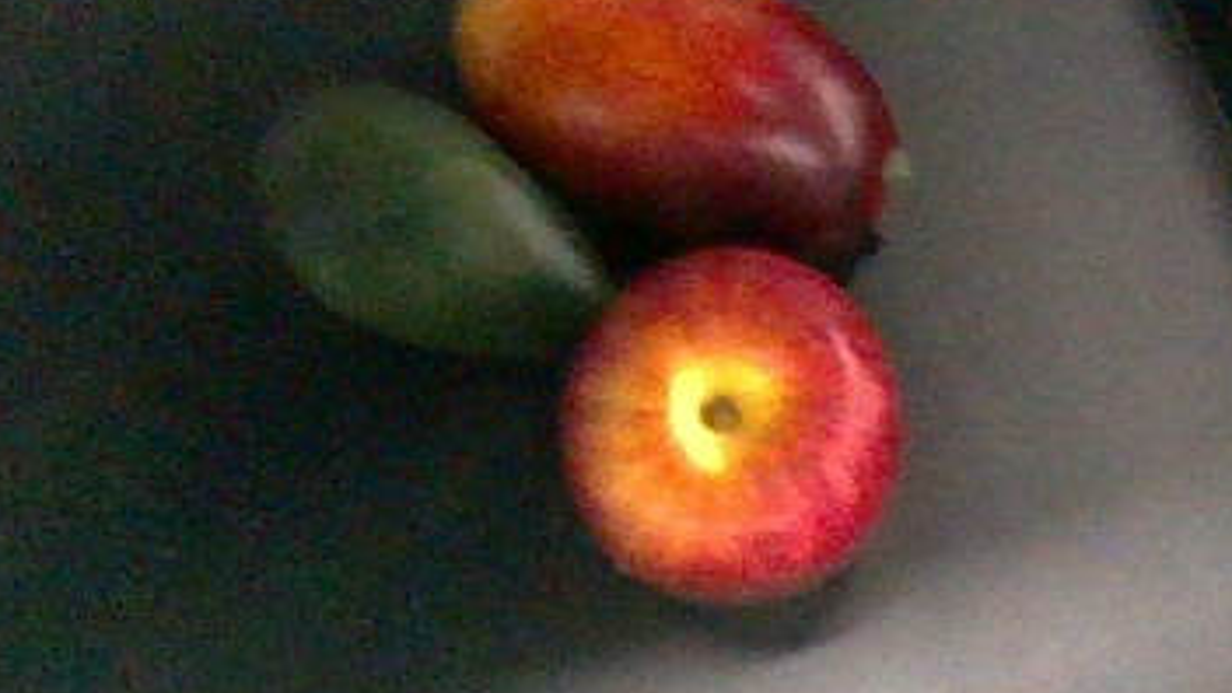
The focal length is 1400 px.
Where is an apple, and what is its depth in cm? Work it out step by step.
Position in the image: (726, 407)
Endpoints: (731, 246), (731, 603)
Size in pixels = 603 − 246 = 357 px
Real size ≈ 7.6 cm
Distance = focal length × real size ÷ size in pixels = 1400 × 7.6 ÷ 357 = 29.8 cm
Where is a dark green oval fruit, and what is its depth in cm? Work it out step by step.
Position in the image: (414, 232)
Endpoints: (292, 106), (544, 359)
Size in pixels = √((544 − 292)² + (359 − 106)²) = 357 px
Real size ≈ 8.3 cm
Distance = focal length × real size ÷ size in pixels = 1400 × 8.3 ÷ 357 = 32.5 cm
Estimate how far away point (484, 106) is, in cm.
34.4
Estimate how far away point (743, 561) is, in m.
0.292
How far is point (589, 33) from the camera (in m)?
0.320
